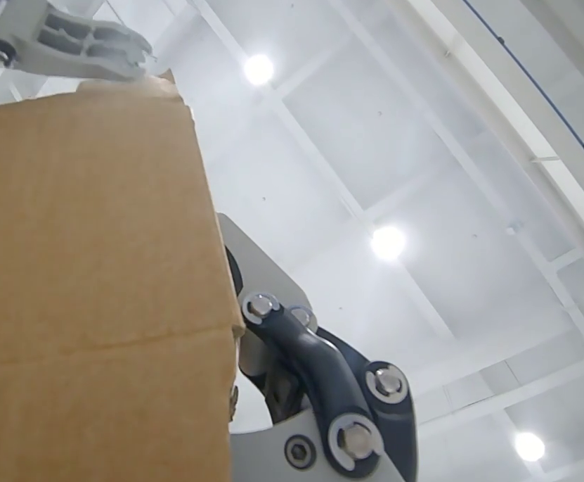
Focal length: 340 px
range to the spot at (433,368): 606 cm
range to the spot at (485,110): 486 cm
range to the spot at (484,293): 567 cm
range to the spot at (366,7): 466 cm
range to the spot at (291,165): 574 cm
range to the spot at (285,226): 611 cm
